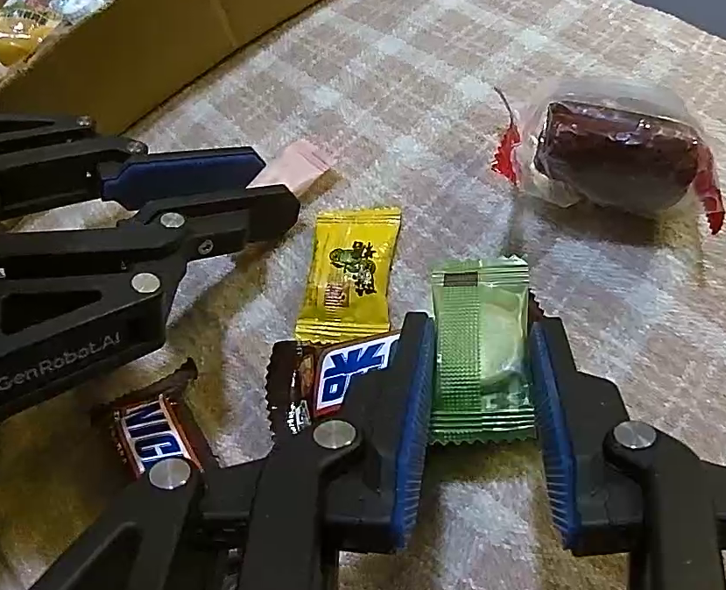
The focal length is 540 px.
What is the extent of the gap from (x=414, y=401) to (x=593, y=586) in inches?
3.07

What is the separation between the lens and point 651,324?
0.14m

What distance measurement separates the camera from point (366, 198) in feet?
0.60

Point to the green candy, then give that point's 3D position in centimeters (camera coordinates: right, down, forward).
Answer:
(480, 352), at (2.6, 1.3, 12.1)

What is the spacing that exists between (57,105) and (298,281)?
136 mm

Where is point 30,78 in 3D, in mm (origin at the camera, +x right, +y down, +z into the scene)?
(-143, -78, 180)

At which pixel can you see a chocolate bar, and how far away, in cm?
[332,374], 14.1 cm

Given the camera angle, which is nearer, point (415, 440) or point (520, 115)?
point (415, 440)

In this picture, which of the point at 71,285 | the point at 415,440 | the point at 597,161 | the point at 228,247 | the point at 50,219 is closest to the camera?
the point at 415,440

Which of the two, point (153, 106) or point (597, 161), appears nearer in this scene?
point (597, 161)

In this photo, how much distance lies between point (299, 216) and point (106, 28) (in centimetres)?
11.7

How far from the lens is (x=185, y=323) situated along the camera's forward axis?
0.18 meters

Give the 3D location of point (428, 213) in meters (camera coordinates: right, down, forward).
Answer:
(0.022, -0.027, 0.175)

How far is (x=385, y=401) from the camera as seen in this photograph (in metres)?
0.10

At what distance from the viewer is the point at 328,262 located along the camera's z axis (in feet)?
0.55

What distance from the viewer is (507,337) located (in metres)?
0.12

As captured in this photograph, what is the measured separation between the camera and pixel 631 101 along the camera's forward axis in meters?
0.14

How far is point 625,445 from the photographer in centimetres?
7.3

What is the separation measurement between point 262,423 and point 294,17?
0.638 ft

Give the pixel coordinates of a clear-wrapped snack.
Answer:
[609, 154]
